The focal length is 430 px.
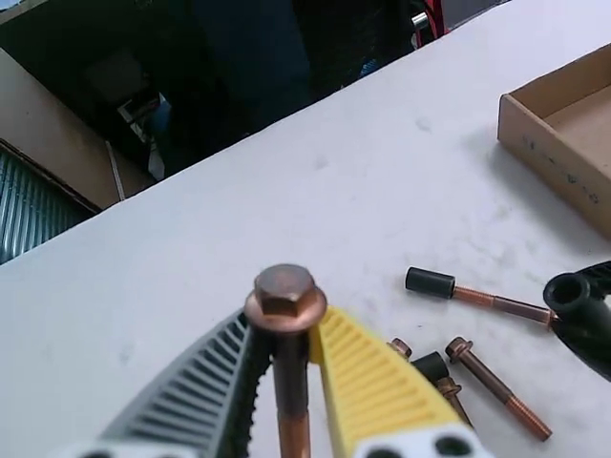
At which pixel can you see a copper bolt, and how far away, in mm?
(286, 299), 107 mm

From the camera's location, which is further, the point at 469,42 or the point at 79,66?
the point at 79,66

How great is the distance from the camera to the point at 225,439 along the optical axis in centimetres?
7.9

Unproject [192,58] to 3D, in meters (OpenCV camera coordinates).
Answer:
(-0.148, -0.224, 0.561)

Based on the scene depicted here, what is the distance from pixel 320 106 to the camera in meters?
0.534

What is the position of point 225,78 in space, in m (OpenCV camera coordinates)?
(-0.102, -0.192, 0.544)

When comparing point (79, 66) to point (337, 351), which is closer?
point (337, 351)

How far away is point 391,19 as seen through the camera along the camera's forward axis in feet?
2.600

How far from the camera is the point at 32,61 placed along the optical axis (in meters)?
1.373

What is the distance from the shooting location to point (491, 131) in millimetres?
422

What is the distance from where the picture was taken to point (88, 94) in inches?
60.49

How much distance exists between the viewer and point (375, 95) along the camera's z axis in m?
0.514

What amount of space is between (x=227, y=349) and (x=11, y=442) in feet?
1.270

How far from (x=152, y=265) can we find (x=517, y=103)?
375 millimetres

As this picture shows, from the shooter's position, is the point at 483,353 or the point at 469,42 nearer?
the point at 483,353

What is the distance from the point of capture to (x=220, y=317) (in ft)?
1.254

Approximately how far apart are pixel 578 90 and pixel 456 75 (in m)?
0.136

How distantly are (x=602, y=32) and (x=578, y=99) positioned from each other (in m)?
0.135
